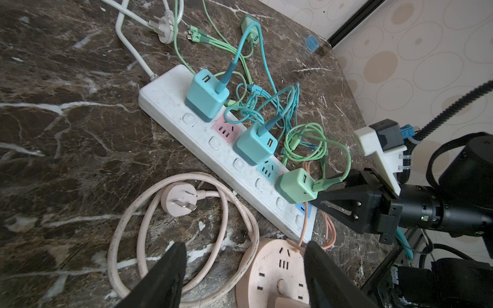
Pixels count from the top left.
Q: sideways move needed to align with the strip @ <160, 98>? (in centimetres)
A: Roughly 9.7 centimetres to the left for the strip @ <160, 98>.
Q: Homework: given the wrist camera view, must the robot's hand move up or down to point directly at the strip @ <160, 98>?
A: The gripper should go up.
Q: Is the plug @ <178, 198> leftward or rightward of the gripper?
A: It's left for the plug @ <178, 198>.
Q: How far must I push the gripper forward so the fingertips line up with the plug @ <178, 198>? (in centimetres)
A: 8.7 centimetres along the approach axis.
Q: Determine the axial distance between the fingertips and the strip @ <160, 98>. (in centimetres)
A: 15.1 centimetres along the approach axis.
